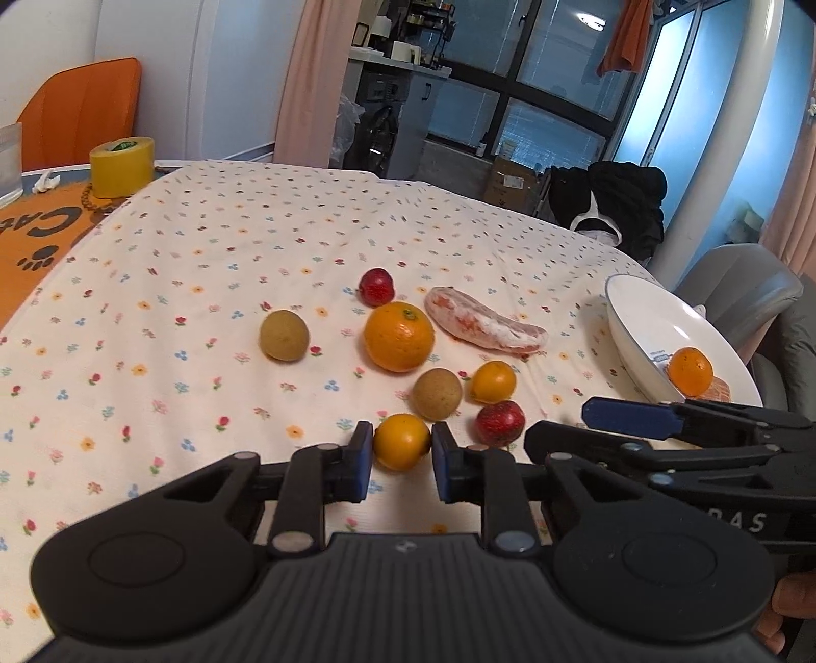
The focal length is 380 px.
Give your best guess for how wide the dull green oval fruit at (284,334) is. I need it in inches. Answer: 1.0 inches.
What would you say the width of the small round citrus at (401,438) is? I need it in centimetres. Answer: 2.3 centimetres.
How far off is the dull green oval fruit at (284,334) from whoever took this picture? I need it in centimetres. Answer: 18.8 centimetres.
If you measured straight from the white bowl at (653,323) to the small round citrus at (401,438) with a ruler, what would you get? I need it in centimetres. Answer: 32.2 centimetres.
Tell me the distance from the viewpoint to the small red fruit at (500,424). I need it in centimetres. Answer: 17.9 centimetres.
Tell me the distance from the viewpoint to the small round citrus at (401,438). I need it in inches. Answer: 5.6 inches.
